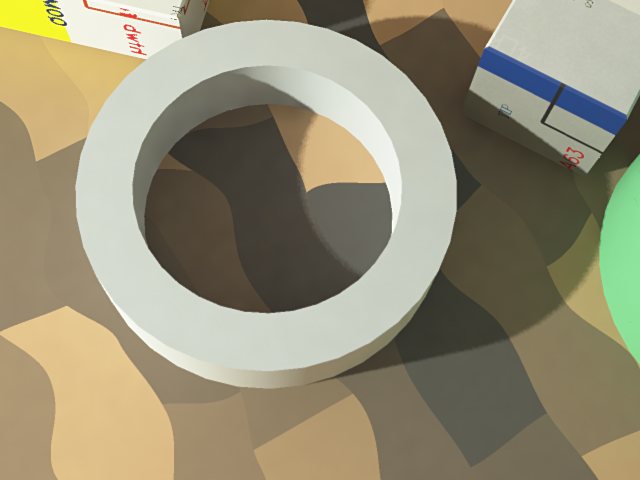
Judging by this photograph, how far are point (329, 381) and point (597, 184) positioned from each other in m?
0.10

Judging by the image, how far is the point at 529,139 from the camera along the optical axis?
0.29m

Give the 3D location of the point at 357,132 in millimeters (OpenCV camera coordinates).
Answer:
(12, -34, 294)

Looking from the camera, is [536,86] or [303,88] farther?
[303,88]

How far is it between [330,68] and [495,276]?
80 millimetres

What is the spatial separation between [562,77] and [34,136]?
16.1cm

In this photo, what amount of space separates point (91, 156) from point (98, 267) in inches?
1.31

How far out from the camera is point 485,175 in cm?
29.5

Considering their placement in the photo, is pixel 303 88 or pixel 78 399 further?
pixel 303 88

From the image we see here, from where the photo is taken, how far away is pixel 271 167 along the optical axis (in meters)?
0.29

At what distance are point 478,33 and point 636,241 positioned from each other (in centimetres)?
9.5

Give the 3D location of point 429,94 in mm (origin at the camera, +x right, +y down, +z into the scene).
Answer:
(35, -47, 304)

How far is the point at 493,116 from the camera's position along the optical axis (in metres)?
0.29

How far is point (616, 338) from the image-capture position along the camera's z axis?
0.913 feet

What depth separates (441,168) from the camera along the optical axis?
269 mm

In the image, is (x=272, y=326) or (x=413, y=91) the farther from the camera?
(x=413, y=91)

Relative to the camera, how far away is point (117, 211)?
261 mm

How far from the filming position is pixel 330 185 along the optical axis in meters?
0.29

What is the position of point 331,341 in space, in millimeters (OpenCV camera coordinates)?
(3, 27, 250)

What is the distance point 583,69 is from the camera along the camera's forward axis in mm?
262
